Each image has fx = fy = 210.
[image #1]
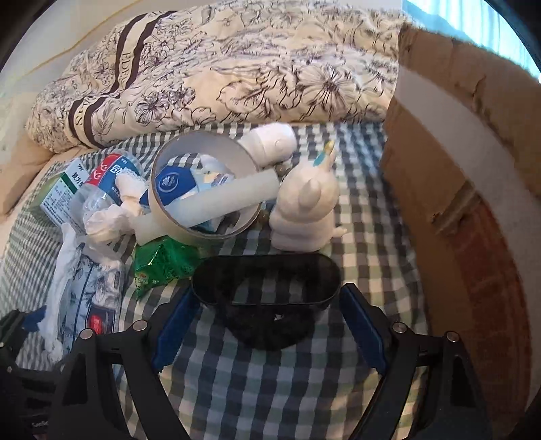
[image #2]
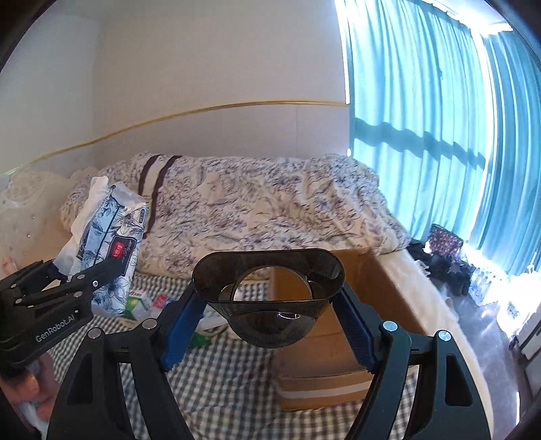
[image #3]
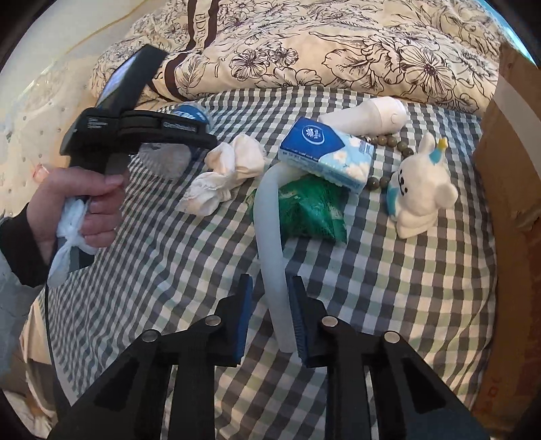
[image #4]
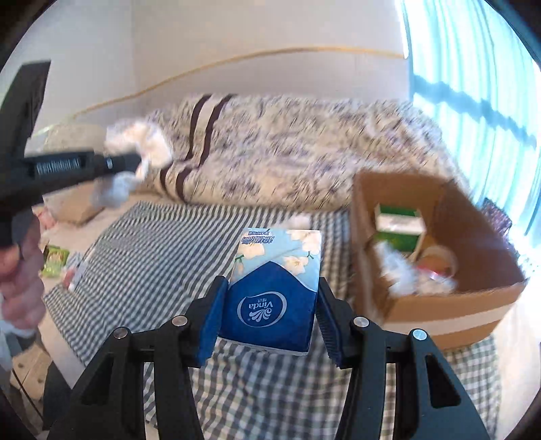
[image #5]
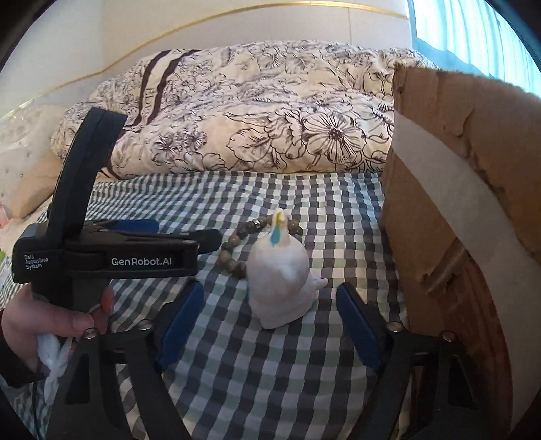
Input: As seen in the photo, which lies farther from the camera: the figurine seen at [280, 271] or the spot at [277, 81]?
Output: spot at [277, 81]
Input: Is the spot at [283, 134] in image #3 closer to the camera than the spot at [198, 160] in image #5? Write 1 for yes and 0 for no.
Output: 1
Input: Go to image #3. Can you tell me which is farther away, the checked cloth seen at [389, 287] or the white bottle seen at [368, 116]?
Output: white bottle
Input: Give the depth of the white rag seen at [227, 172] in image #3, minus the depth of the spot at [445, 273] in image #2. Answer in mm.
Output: -1043
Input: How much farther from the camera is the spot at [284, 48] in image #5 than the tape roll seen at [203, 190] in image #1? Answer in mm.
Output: 301
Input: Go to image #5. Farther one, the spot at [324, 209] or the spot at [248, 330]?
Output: spot at [324, 209]
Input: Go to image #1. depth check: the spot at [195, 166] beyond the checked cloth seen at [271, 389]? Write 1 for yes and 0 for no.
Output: 1
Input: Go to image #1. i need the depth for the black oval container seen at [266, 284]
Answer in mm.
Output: 140
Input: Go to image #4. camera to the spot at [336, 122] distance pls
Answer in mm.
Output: 643
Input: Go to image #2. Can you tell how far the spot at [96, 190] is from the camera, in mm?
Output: 140
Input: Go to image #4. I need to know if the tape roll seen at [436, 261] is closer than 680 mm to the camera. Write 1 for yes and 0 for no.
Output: 1
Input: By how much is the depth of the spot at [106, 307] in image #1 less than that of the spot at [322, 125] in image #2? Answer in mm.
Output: 1020
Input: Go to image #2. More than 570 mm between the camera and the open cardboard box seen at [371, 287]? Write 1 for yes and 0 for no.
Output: 0
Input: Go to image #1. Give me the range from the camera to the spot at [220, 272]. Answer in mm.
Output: 115
